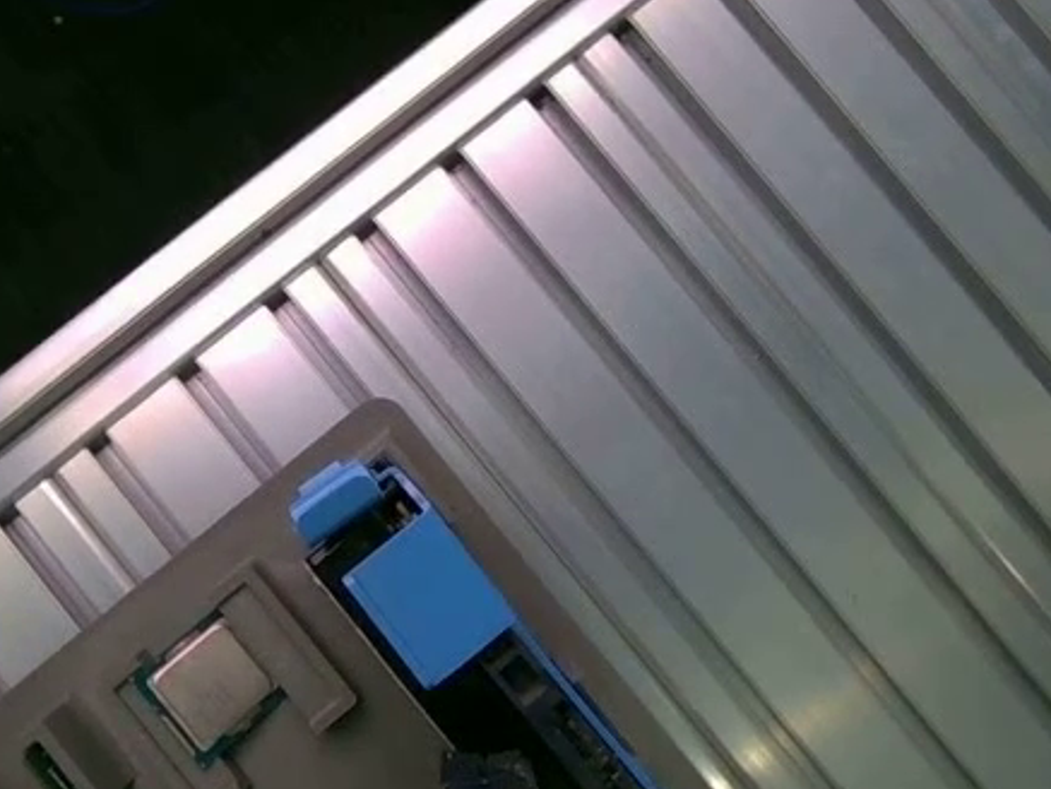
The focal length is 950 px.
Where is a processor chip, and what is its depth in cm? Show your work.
Position in the image: (210, 684)
Endpoints: (176, 647), (244, 729)
Size in the image = √((244 − 176)² + (729 − 647)²) = 107 px
Actual size ≈ 3.4 cm
Distance = focal length × actual size / size in the image = 950 × 3.4 / 107 = 30.2 cm
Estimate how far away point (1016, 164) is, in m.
0.342
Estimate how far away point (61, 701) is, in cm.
31.2
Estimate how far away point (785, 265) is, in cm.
33.8
